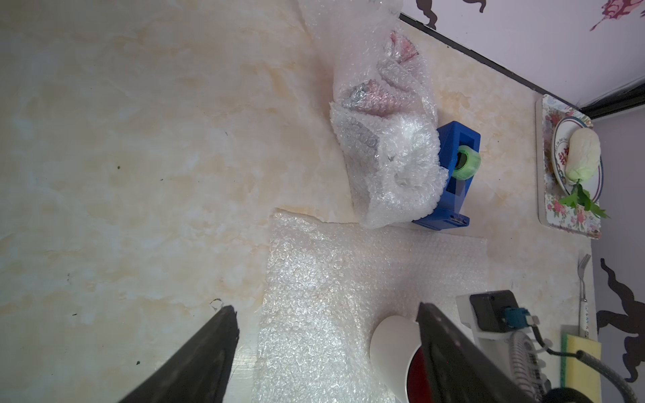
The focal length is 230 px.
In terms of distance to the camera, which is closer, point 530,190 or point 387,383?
point 387,383

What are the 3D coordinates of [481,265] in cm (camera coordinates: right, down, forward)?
(29.1, 12.3, 41.5)

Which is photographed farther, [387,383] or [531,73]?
[531,73]

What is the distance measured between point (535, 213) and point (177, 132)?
0.68m

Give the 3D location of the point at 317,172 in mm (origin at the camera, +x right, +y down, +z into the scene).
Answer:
(-10, -30, 325)

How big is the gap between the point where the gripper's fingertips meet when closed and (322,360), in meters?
0.26

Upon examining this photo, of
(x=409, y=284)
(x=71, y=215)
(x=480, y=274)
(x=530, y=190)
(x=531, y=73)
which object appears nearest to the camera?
(x=71, y=215)

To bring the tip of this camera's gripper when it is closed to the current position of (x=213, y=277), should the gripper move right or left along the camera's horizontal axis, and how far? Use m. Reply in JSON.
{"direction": "left", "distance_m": 0.131}

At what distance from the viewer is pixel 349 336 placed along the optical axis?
0.31 metres

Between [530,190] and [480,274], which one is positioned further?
[530,190]

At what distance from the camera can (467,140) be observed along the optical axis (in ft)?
1.17

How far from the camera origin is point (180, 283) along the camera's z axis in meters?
0.25

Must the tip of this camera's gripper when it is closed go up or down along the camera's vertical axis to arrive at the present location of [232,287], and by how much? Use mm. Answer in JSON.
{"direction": "down", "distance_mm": 55}

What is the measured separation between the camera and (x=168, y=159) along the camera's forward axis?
264 mm

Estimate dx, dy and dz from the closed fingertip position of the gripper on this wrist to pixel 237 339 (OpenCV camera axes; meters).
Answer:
(-0.038, 0.008, 0.001)

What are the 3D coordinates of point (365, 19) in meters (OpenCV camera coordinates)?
(0.043, -0.171, 0.236)

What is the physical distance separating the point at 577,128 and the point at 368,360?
0.70m

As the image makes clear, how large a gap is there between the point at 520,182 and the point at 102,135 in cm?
70.3

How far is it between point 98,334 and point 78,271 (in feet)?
0.21

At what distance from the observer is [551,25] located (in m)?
0.44

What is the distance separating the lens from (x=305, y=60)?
13.31 inches

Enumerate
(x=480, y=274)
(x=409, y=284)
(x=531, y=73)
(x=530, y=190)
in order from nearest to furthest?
(x=409, y=284)
(x=480, y=274)
(x=530, y=190)
(x=531, y=73)

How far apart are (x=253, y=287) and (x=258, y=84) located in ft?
0.83

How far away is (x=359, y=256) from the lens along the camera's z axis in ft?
1.09

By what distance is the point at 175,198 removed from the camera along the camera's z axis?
10.30 inches

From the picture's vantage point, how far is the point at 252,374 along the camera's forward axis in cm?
26.8

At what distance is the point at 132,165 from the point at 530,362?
1.516 feet
